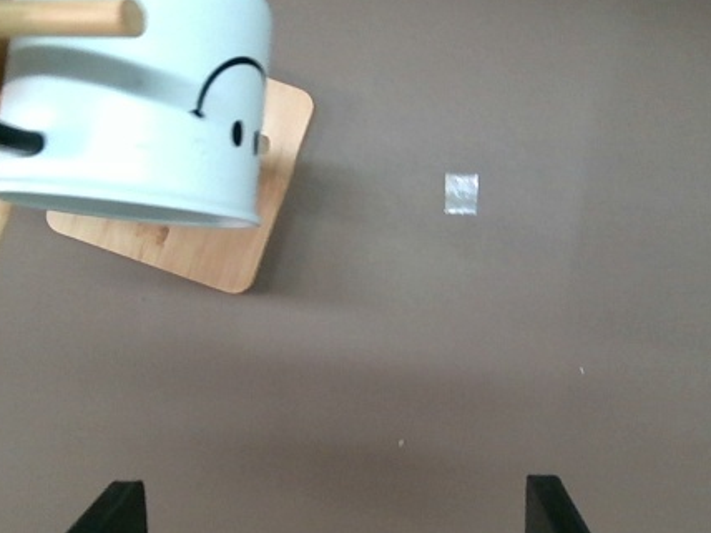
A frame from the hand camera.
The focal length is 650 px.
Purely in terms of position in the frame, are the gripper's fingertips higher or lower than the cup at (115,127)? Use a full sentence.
The gripper's fingertips are lower in the frame.
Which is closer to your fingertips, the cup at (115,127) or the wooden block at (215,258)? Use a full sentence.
Among the cup and the wooden block at (215,258), the end effector's fingertips are closer to the cup.
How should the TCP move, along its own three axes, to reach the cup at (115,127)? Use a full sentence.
Using the gripper's own axes, the move from the fingertips to the cup at (115,127) is 7.0 cm to the left, 9.6 cm up and 3.7 cm forward.
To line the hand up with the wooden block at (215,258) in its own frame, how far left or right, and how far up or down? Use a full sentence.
The alignment correction needed for the wooden block at (215,258) in the gripper's own frame is 11.1 cm to the left and 2.9 cm up.
